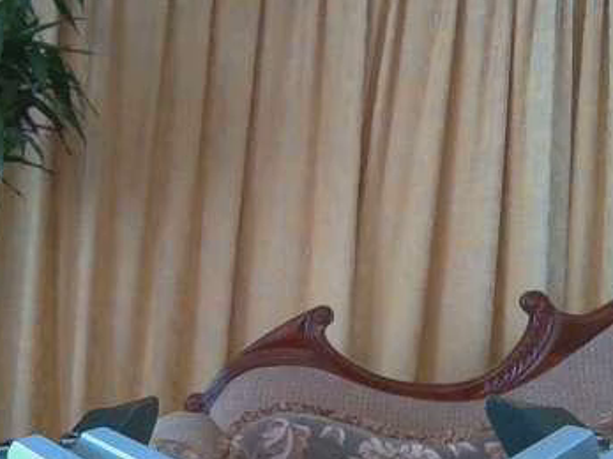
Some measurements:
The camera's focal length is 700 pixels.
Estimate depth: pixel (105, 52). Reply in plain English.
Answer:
I'd say 8.0 ft.
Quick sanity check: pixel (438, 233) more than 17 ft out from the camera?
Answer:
Nope.
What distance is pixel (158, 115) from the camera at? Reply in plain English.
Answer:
Close to 8.0 ft.
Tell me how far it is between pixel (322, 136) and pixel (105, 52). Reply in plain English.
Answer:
Straight line: 2.7 ft.
